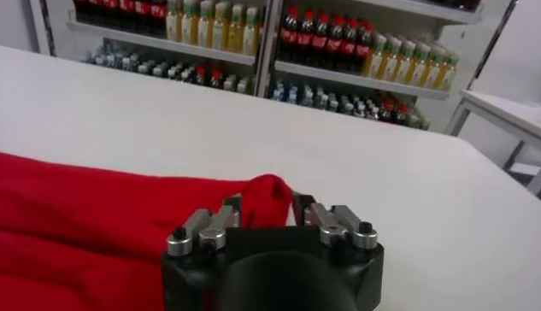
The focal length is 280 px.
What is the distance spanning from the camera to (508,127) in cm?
101.6

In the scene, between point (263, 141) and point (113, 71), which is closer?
point (263, 141)

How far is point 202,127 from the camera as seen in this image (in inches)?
18.44

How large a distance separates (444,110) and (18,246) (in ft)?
6.85

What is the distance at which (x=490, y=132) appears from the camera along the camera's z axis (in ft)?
6.99

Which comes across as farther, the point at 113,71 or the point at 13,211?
the point at 113,71

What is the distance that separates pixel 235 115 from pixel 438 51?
1.26m

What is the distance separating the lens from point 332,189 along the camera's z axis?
0.38 meters

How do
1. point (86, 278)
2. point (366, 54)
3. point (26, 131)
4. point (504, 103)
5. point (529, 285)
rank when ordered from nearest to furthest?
point (86, 278), point (529, 285), point (26, 131), point (504, 103), point (366, 54)

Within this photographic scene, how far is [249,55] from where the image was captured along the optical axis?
1366mm

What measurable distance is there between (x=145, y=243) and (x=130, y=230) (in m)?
0.02

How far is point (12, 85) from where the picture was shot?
1.556 ft

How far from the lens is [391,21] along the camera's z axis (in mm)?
1561

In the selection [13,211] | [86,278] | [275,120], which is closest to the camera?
[86,278]

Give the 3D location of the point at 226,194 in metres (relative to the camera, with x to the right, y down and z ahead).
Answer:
(-0.049, 0.043, 0.317)

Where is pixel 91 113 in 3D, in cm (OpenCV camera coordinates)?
(-28.1, -6.6, 44.4)

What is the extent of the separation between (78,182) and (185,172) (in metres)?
0.11

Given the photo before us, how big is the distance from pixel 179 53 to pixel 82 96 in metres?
1.25

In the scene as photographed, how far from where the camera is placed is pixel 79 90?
507 mm

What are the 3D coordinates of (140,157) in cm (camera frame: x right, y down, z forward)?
(-16.8, 0.3, 36.6)

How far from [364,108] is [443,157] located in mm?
984

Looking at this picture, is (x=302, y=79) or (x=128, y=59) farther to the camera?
(x=302, y=79)

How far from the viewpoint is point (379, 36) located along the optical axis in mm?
1340
